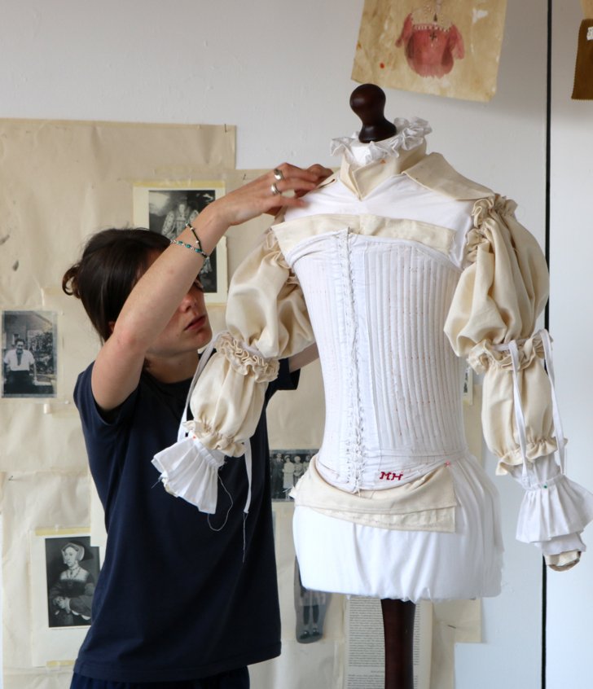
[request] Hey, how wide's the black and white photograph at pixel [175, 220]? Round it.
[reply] 0.2 m
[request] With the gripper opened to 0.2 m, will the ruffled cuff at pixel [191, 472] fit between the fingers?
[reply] yes
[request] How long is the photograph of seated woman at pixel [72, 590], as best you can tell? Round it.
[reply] 0.2 m
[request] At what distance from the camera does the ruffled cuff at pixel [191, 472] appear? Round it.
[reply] 2.4 m
